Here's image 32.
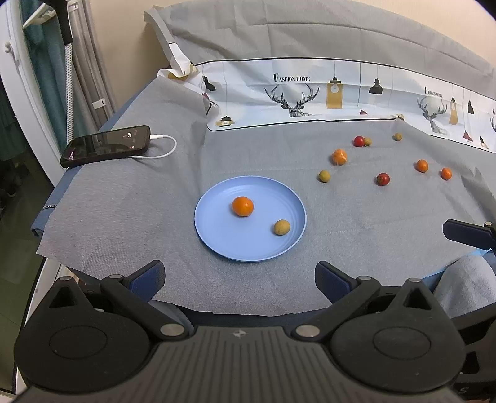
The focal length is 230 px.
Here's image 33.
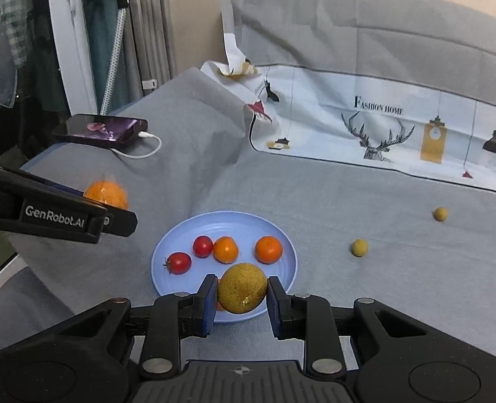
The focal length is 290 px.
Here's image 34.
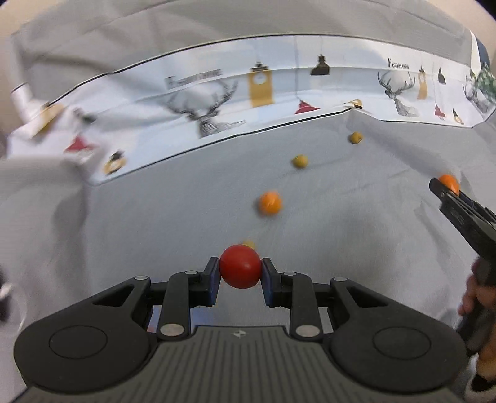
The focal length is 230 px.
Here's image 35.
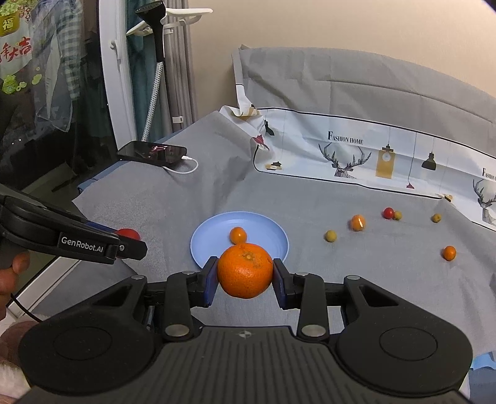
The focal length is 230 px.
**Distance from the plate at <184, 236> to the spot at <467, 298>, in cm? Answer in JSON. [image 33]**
{"value_cm": 46.4}

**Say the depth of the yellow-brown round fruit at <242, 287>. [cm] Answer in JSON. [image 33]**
{"value_cm": 12.7}

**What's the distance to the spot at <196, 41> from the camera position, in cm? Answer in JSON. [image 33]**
{"value_cm": 99.4}

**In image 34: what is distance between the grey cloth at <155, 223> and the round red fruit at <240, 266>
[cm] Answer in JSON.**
{"value_cm": 30.7}

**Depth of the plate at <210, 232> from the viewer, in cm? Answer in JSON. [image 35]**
{"value_cm": 51.6}

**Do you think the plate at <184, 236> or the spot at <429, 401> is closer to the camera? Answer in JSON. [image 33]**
{"value": "spot at <429, 401>"}

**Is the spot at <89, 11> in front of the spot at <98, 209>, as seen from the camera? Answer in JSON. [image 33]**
{"value": false}

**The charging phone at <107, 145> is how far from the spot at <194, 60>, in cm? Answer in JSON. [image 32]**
{"value_cm": 49.2}

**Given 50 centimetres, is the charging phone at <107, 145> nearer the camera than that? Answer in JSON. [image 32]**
{"value": true}

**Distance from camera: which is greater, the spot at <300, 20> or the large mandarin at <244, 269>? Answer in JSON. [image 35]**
{"value": "spot at <300, 20>"}

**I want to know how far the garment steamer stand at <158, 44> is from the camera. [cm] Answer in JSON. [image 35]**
{"value_cm": 69.9}

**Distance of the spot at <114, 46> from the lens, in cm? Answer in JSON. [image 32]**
{"value_cm": 72.8}

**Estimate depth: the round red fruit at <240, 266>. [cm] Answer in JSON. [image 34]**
{"value_cm": 13.4}

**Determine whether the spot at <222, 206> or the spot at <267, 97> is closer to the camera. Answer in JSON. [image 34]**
{"value": "spot at <222, 206>"}

